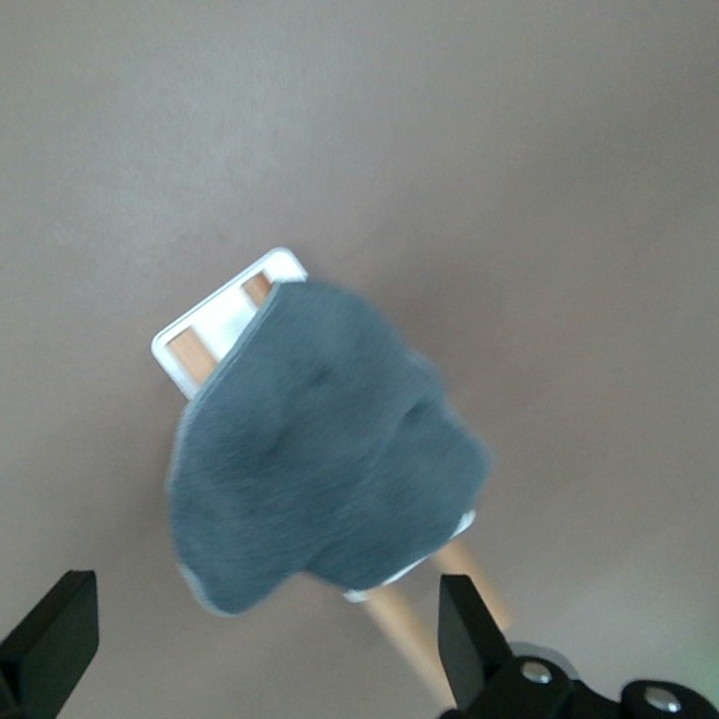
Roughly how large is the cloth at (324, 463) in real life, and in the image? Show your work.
Real size ≈ 16.3 cm
Endpoints: (218, 611), (409, 348)
Apparent size = √((409 - 218)² + (611 - 348)²) = 325 px
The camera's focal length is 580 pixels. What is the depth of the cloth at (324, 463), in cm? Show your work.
Distance from the camera = focal length × real size / apparent size = 580 × 16.3 / 325 = 29.1 cm
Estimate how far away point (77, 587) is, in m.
0.138
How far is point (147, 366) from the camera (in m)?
0.370
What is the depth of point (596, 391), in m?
0.423
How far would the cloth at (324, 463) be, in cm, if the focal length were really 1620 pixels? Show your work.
Distance from the camera = focal length × real size / apparent size = 1620 × 16.3 / 325 = 81.2 cm
